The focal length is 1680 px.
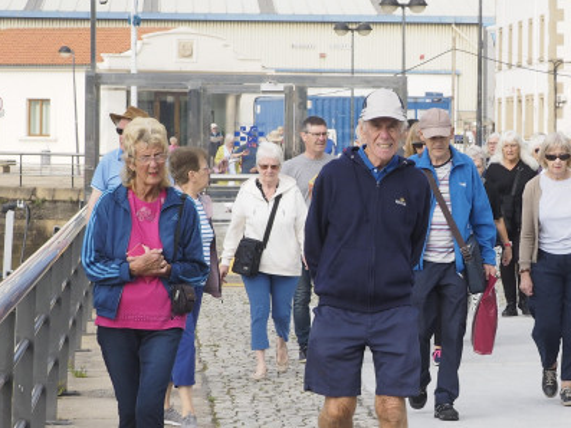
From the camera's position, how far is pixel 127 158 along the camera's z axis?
6.76 metres

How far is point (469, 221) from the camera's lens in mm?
9691

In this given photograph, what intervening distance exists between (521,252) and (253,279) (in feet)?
7.62

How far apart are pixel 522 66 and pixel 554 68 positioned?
9.09m

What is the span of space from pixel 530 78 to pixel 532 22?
258 centimetres

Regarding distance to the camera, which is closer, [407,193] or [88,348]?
[407,193]

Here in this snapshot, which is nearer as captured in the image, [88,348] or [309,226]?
[309,226]

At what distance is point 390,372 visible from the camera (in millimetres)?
6738

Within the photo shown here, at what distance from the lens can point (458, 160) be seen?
380 inches

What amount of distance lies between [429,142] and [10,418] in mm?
3879

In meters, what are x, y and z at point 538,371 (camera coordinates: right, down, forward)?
(1.81, 1.13, 12.02)

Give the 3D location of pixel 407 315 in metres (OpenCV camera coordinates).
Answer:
(0.50, 0.41, 6.87)

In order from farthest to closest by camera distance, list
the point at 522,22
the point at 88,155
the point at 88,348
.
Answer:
the point at 522,22
the point at 88,155
the point at 88,348

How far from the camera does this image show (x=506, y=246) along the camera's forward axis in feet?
38.5

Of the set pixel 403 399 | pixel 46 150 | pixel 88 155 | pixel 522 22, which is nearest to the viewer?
pixel 403 399

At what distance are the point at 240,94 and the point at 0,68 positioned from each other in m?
37.1

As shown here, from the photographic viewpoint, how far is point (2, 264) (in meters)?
45.3

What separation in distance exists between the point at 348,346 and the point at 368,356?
6.31 m

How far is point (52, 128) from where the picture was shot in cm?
6434

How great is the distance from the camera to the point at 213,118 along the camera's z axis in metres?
30.0

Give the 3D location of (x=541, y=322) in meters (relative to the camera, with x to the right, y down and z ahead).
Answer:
(1.61, 0.68, 10.55)

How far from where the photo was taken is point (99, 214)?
6.76 metres
